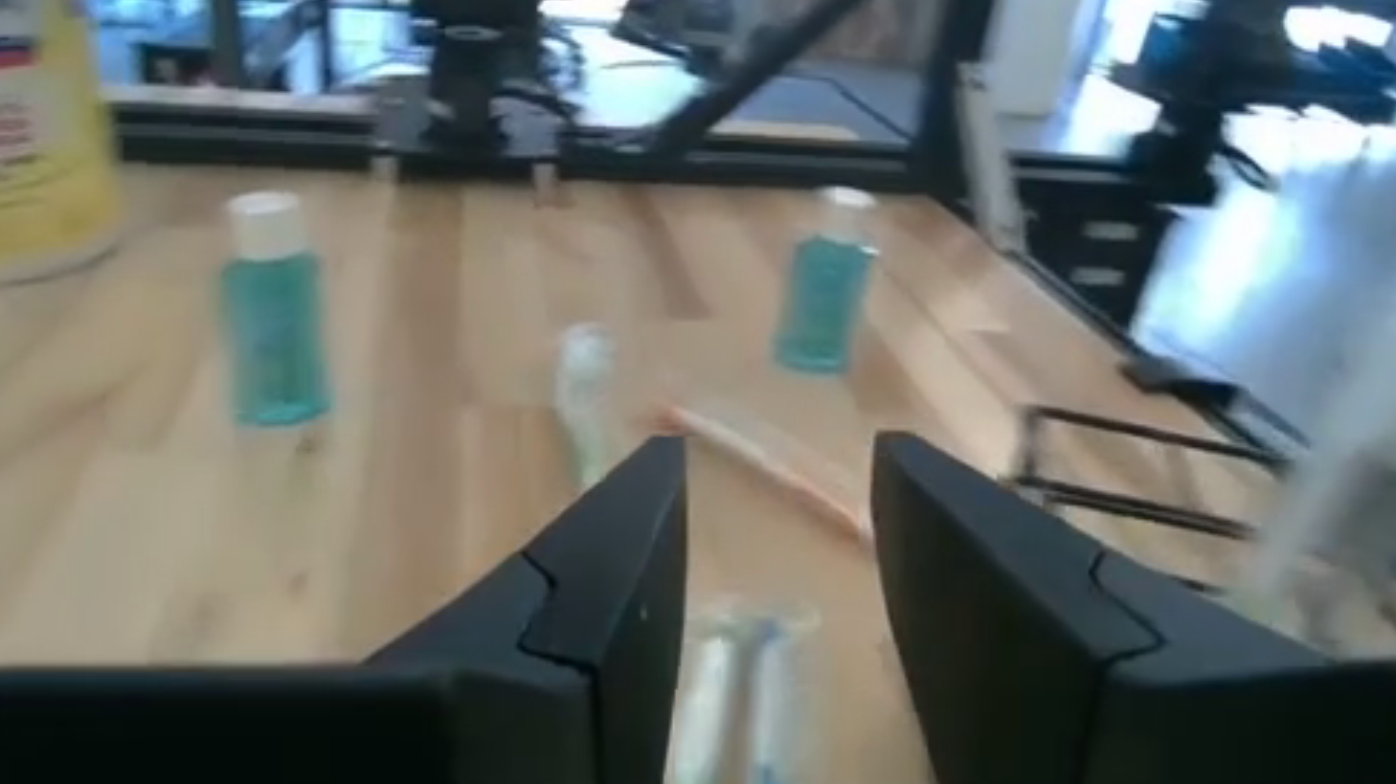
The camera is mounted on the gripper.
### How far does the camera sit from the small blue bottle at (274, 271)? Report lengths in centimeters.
That's 34.5 centimeters.

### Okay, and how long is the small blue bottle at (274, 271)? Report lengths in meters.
Maybe 0.093 meters.

